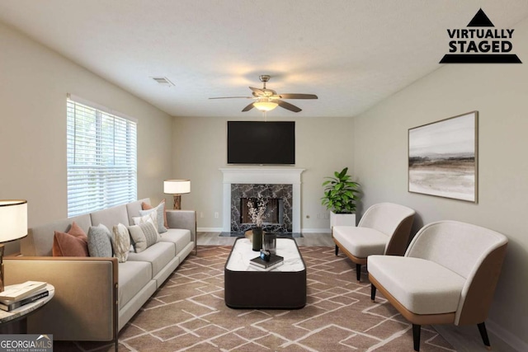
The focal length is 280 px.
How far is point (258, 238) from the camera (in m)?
3.621
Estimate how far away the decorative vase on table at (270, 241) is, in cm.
345.3
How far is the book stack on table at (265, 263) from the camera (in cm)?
301.4
